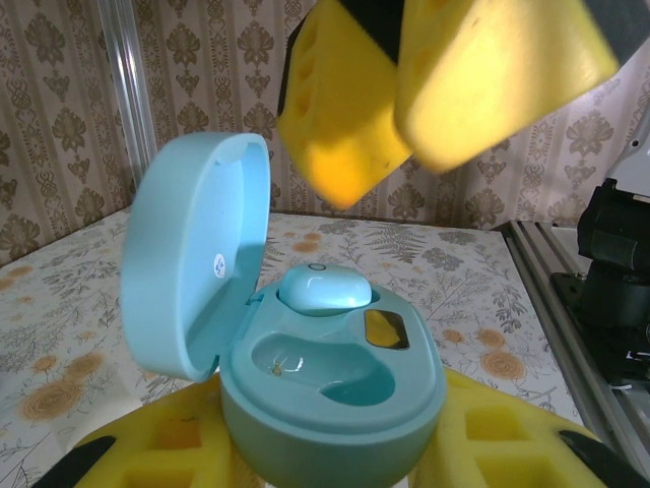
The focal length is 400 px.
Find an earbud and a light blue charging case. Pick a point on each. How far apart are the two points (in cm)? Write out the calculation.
Earbud: at (317, 290), depth: about 8.5 cm
Light blue charging case: at (326, 358), depth: about 7.3 cm
Gap across the image: about 1.1 cm
Depth gap = 8.5 - 7.3 = 1.2 cm
Distance = sqrt(gap across the image^2 + depth gap^2) = sqrt(1.1^2 + 1.2^2) = 1.6 cm
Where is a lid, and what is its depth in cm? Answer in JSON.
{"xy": [170, 336], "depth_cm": 5.5}
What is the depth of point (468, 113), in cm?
7.0
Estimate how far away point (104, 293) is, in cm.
48.8
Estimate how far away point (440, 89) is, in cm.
6.8
